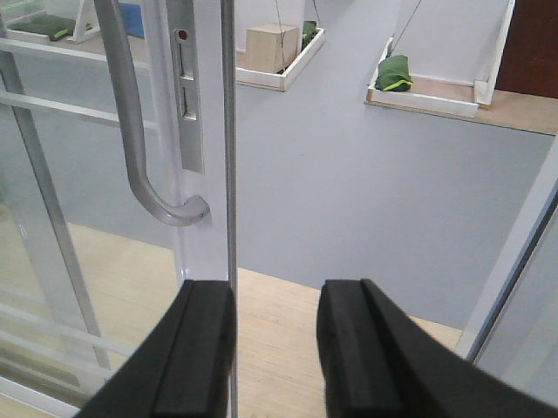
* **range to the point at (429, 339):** 0.1 meters
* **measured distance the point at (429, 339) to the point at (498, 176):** 2.3 meters
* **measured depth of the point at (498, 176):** 2.1 meters
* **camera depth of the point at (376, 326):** 0.1 meters
